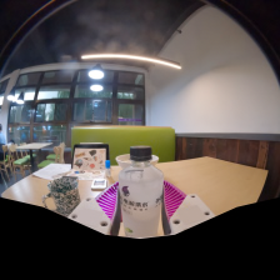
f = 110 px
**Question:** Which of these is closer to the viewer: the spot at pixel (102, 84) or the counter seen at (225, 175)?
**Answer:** The counter seen at (225, 175).

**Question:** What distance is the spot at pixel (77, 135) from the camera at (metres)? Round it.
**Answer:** 1.1 m.

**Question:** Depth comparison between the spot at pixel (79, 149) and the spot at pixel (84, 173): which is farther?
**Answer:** The spot at pixel (79, 149).

